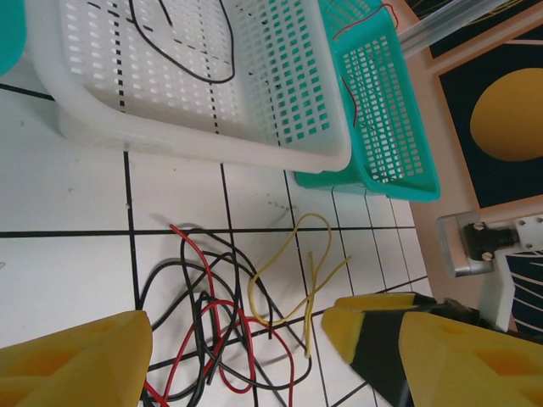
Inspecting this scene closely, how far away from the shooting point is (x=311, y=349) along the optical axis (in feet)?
1.204

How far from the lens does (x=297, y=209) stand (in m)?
0.415

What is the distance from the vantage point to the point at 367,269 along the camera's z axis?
0.502 m

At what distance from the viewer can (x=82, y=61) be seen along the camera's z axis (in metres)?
0.260

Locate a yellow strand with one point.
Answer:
(275,259)

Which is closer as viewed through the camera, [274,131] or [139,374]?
[139,374]

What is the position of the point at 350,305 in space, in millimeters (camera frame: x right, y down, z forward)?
(64, 79, 263)

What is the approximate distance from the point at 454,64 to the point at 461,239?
26.39 inches

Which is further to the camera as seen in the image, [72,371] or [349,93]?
[349,93]

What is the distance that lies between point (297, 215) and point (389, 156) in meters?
0.236

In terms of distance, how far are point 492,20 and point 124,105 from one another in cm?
75.6

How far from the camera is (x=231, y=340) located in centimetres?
29.5

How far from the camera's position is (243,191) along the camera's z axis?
356 mm

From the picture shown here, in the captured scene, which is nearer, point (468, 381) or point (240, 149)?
point (468, 381)

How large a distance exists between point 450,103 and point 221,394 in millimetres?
730

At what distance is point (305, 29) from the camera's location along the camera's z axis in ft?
1.167

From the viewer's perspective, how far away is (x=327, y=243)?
17.47 inches

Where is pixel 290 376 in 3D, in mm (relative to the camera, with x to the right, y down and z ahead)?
(20, 167, 327)
